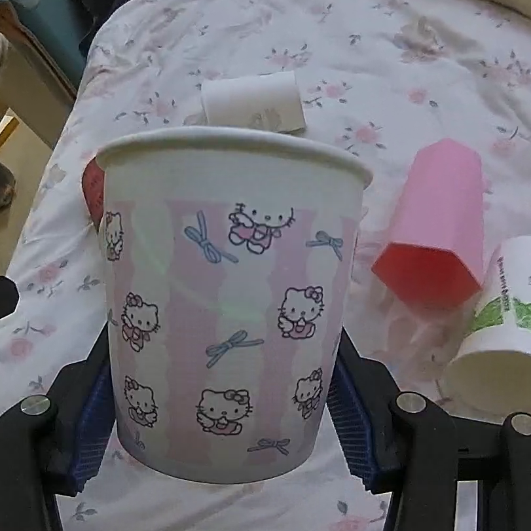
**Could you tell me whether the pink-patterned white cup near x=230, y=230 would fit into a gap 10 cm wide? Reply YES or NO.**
YES

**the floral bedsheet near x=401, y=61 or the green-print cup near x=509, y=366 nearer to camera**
the green-print cup

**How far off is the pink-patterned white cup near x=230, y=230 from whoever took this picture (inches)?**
3.0 in

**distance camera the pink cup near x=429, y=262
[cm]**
19.6 cm

